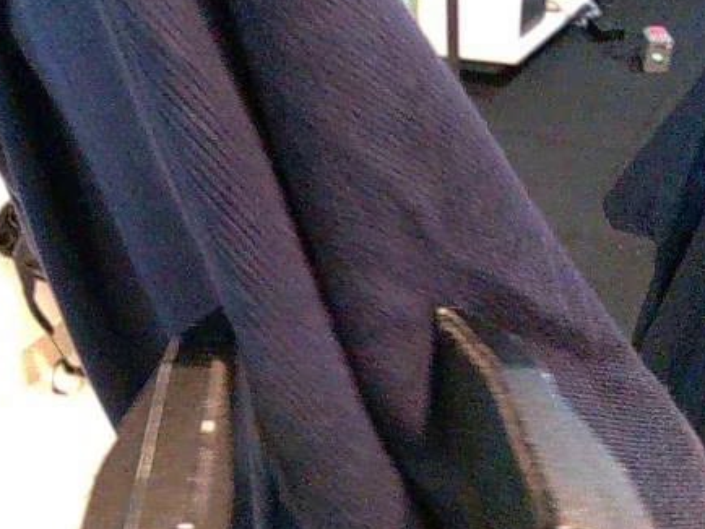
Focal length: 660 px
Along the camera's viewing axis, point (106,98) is 0.088 meters out.
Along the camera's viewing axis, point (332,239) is 0.082 meters out.
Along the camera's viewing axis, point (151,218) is 0.096 meters out.
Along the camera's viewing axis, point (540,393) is 0.080 meters out.
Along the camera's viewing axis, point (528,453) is 0.071 meters out.
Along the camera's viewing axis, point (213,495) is 0.068 meters out.
